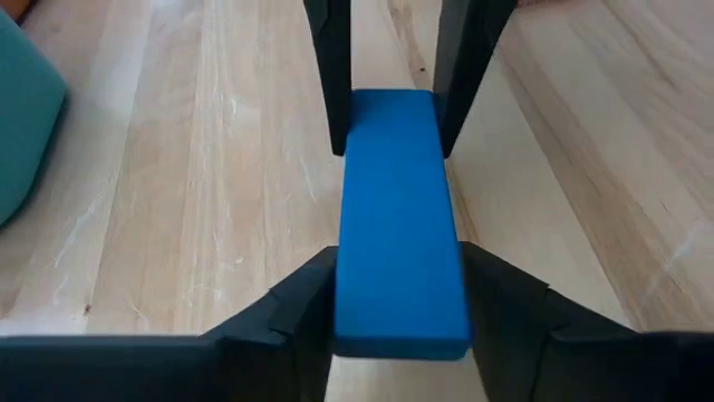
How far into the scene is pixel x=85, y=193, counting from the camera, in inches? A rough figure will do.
9 in.
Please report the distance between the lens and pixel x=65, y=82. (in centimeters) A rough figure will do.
27 cm.
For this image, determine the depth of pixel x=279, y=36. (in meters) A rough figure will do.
0.25 m.
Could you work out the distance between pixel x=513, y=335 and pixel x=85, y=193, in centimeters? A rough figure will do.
25 cm.
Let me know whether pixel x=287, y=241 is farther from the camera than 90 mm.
Yes.
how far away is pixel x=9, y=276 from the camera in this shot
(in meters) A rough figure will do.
0.20 m.
